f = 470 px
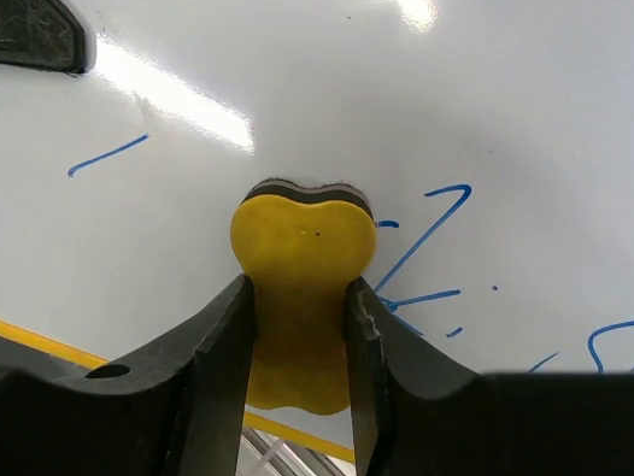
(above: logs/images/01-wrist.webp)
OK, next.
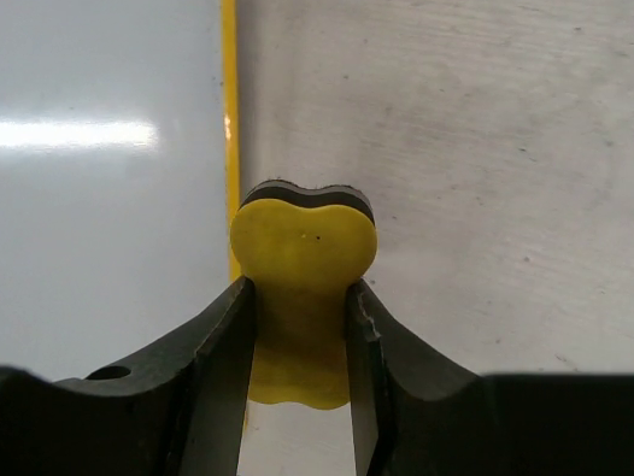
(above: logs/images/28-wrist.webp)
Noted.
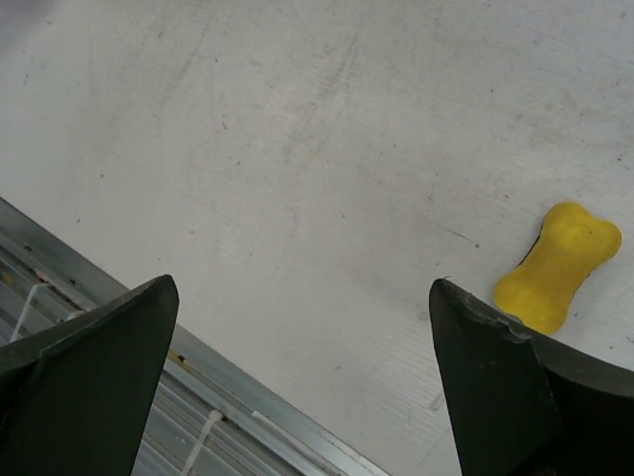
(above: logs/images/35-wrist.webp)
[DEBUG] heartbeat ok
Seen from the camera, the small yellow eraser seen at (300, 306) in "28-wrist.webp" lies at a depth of 14 centimeters.
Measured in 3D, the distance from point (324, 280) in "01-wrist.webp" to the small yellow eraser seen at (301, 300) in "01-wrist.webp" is 1 centimeter.
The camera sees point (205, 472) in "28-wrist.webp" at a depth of 8 centimeters.
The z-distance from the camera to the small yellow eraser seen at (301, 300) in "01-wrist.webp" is 14 centimeters.
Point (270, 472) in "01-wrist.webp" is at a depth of 27 centimeters.
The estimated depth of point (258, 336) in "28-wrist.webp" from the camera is 14 centimeters.
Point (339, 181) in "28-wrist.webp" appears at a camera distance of 23 centimeters.
